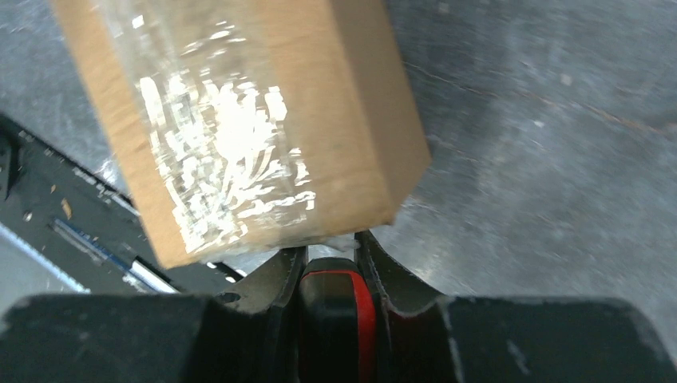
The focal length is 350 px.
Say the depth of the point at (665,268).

Approximately 7.0 inches.

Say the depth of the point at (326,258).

Approximately 4.0 inches.

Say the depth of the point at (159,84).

Approximately 4.2 inches.

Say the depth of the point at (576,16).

Approximately 6.5 inches.

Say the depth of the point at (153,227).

Approximately 4.8 inches.

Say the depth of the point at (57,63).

Approximately 11.4 inches.

